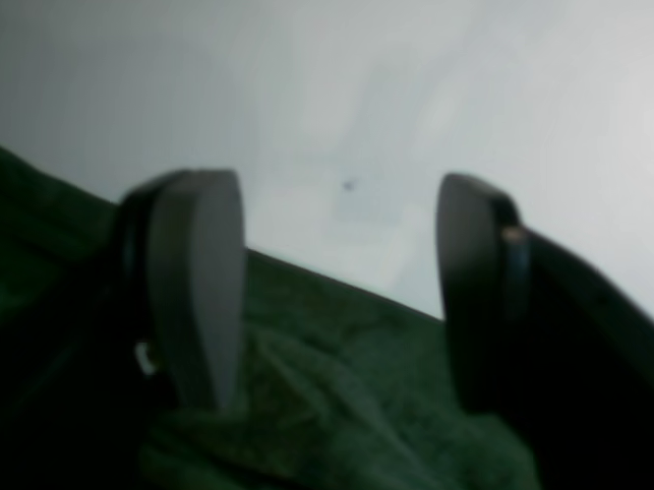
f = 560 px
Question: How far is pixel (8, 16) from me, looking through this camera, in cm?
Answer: 33.7 cm

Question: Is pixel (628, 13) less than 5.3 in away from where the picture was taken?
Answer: No

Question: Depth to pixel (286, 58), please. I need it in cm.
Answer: 28.4 cm

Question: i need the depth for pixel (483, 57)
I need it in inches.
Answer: 10.3 in

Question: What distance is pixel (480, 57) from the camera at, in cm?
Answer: 26.2 cm

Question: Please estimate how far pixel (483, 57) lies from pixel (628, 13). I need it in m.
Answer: 0.069 m

